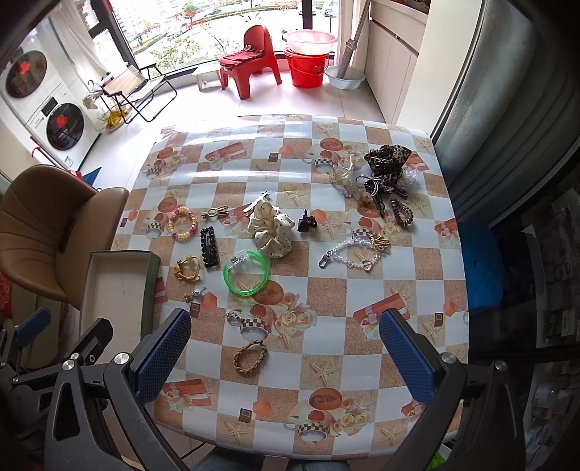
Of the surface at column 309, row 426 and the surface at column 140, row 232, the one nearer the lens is the surface at column 309, row 426.
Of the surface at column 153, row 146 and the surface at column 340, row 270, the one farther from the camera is the surface at column 153, row 146.
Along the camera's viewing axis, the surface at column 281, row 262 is 38.6 cm out.
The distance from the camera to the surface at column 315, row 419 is 28.3 cm.
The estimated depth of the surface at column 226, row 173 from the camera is 46.5 cm.
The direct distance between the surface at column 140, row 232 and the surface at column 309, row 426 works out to 51.7 cm.
